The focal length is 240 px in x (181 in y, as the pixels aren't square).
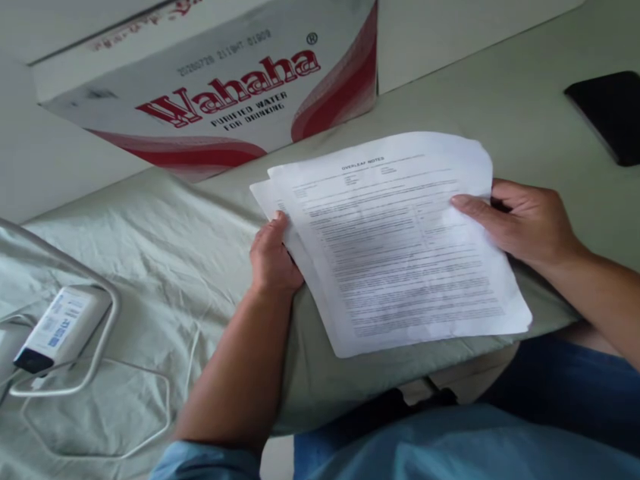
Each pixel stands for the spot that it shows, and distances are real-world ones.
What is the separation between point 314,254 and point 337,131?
0.26 m

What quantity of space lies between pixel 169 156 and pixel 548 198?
427 mm

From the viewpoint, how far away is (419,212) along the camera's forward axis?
260 mm

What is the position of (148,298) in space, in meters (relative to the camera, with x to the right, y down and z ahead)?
(-0.246, 0.112, 0.356)

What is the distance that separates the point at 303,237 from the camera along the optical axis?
284 millimetres

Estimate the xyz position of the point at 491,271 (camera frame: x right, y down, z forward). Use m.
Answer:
(0.186, 0.046, 0.255)

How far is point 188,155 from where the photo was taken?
0.33 m

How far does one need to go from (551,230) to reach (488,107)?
26.7cm

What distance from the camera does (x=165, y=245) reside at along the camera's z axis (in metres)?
0.38

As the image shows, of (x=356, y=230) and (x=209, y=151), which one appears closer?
(x=356, y=230)

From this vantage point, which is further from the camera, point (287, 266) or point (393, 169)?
point (287, 266)

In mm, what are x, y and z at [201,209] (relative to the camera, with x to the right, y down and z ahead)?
(-187, -65, 385)

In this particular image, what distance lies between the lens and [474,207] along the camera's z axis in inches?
9.01

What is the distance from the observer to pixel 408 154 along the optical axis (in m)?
0.22

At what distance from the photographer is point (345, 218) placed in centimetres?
26.8

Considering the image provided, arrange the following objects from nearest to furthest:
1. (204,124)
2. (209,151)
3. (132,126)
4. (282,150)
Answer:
(132,126) → (204,124) → (209,151) → (282,150)

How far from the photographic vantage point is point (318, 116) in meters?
0.34

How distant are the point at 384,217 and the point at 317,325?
0.19 meters

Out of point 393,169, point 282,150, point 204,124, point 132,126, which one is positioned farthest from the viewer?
point 282,150

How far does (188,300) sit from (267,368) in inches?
6.49

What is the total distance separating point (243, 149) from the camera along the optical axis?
1.155 feet

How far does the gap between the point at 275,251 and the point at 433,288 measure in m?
0.19
